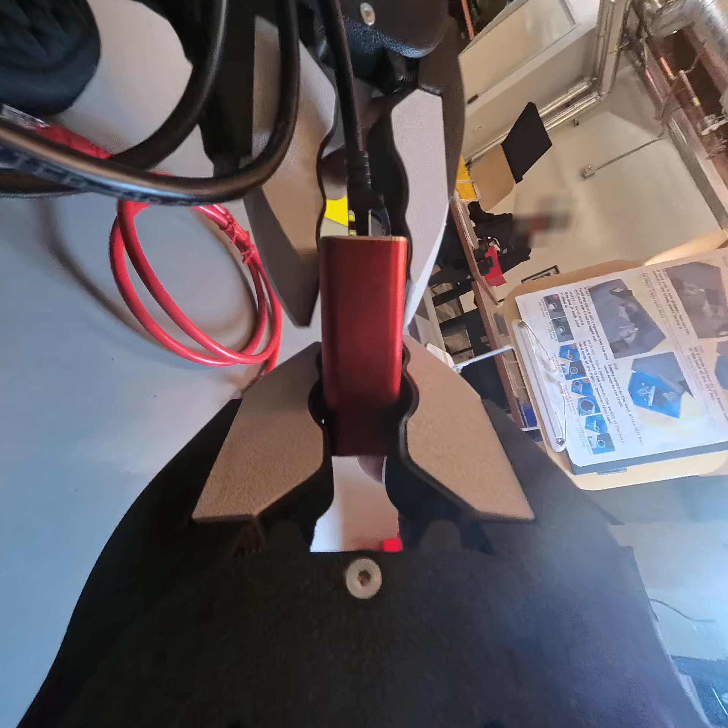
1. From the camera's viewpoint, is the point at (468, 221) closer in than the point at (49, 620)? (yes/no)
no
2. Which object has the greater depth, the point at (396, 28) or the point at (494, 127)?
the point at (494, 127)
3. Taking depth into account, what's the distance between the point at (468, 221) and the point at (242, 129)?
247.5 cm
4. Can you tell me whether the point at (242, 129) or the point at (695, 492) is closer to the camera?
the point at (242, 129)
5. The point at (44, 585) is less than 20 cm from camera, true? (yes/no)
yes
